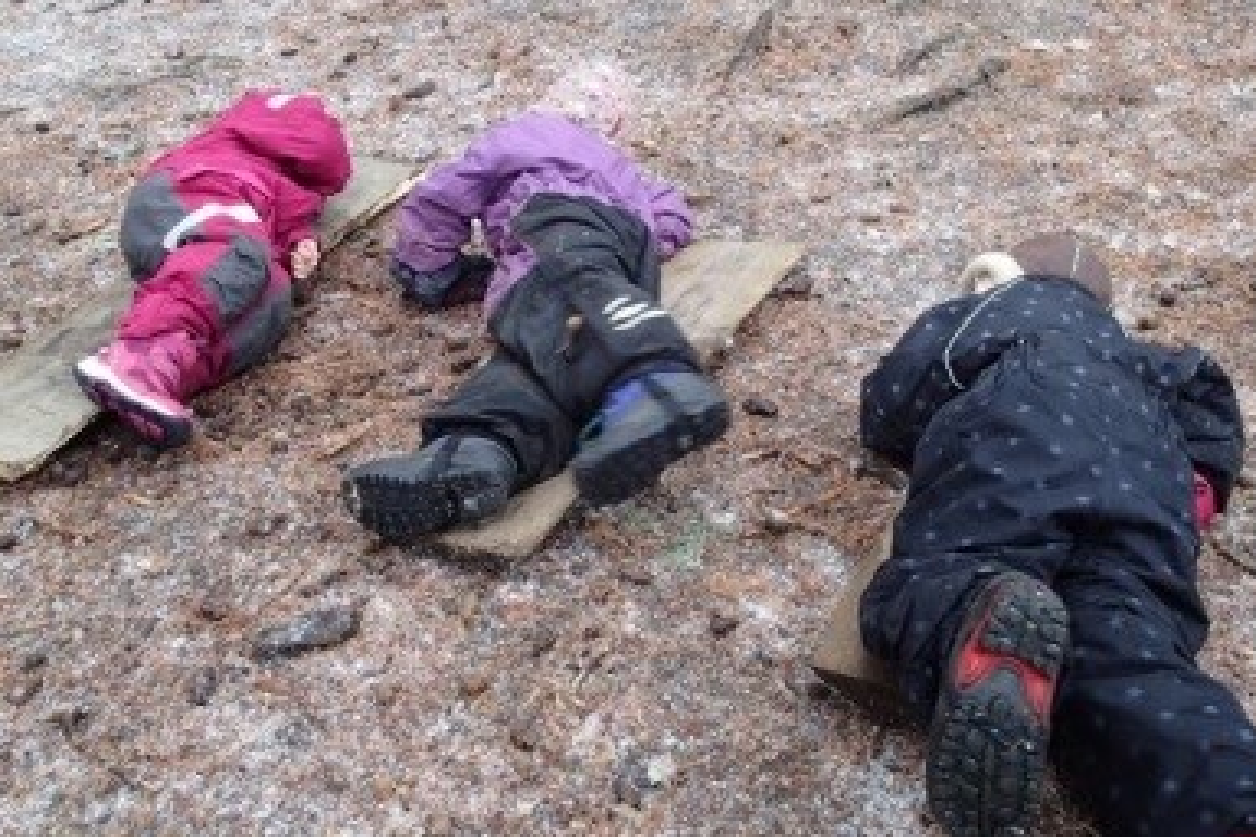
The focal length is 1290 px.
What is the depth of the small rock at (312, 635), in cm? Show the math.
Edge pixels: (251, 652), (361, 615)
Physical size ≈ 27.1 cm
Size in pixels = √((361 − 251)² + (652 − 615)²) = 116 px
Distance = focal length × physical size / size in pixels = 1290 × 27.1 / 116 = 301.4 cm
